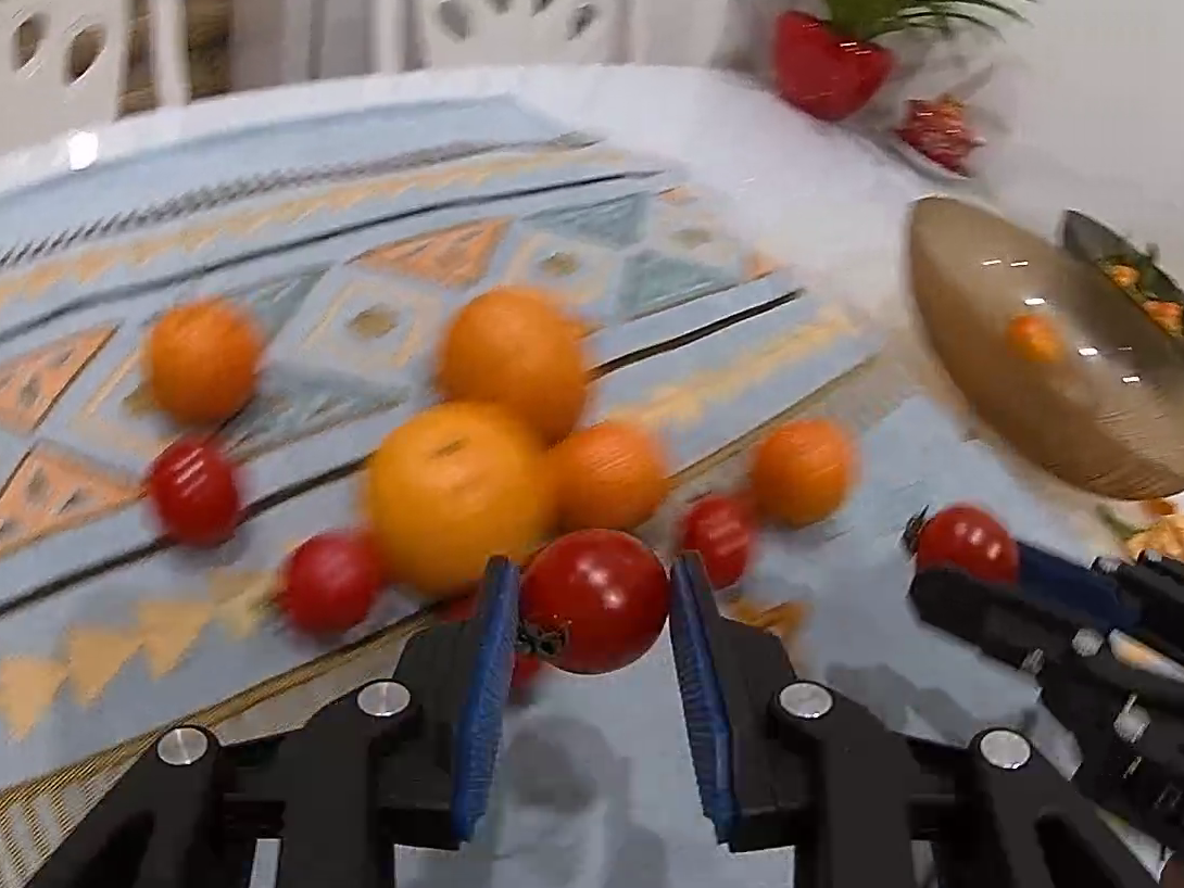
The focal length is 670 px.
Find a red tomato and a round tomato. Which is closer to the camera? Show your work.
Red tomato: pixel (592, 604), depth ≈ 11.5 cm
Round tomato: pixel (719, 525), depth ≈ 21.4 cm
Comparison: 11.5 < 21.4
Closer to the camera: red tomato
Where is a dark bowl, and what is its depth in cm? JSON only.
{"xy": [1093, 236], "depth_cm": 58.5}
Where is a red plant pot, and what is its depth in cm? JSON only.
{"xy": [828, 74], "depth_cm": 68.2}
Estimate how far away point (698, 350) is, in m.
0.31
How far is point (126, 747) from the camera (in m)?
0.13
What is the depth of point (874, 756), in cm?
6.6
